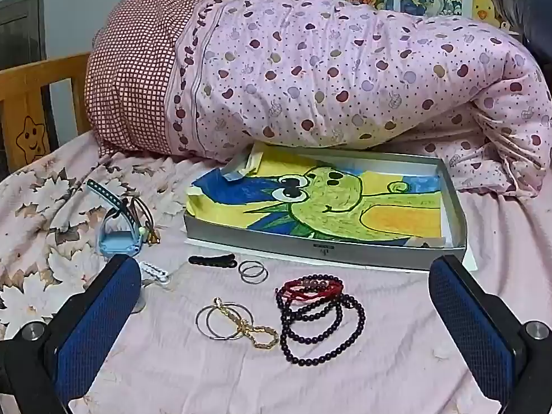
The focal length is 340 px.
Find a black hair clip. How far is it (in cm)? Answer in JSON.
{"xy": [210, 261], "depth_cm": 38.4}
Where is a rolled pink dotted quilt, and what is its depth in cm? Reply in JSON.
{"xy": [347, 82], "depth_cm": 52.3}
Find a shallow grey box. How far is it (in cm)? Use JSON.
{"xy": [324, 247], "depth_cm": 37.5}
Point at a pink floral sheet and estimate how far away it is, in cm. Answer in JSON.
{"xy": [542, 272], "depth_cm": 30.2}
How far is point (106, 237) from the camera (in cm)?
39.3
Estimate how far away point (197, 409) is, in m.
0.203
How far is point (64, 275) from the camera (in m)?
0.323
